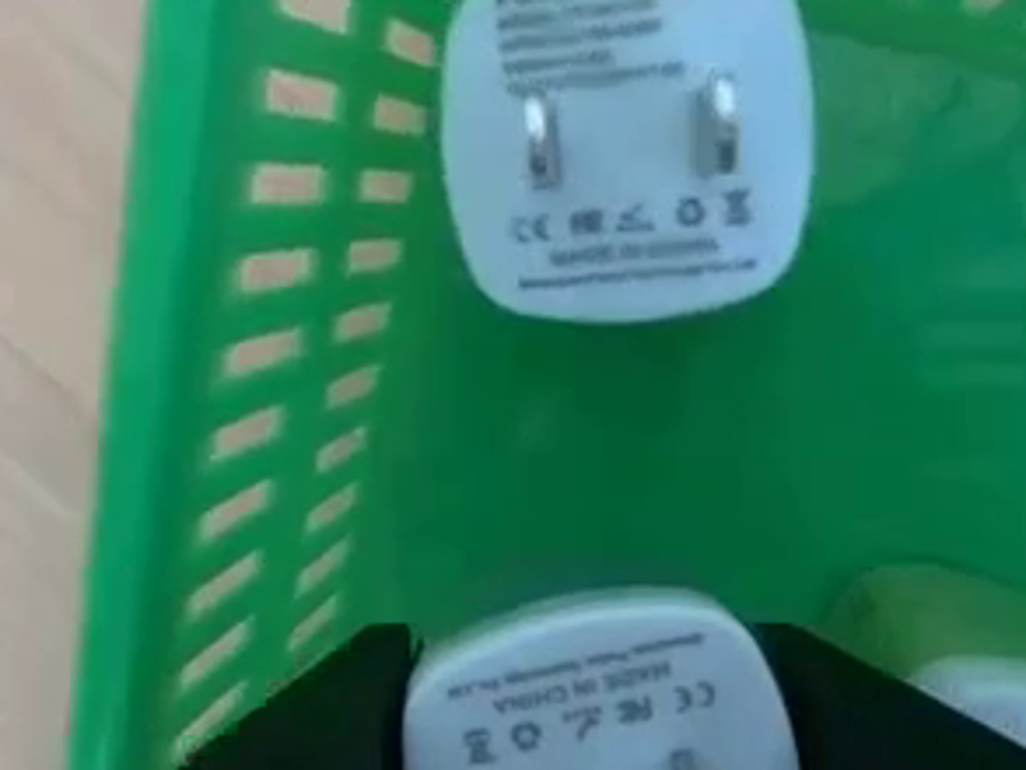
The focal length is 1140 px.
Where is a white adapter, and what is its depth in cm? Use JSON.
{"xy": [628, 64], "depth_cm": 8.7}
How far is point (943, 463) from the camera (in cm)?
13.0
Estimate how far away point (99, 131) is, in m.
0.13
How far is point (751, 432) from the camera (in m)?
0.13
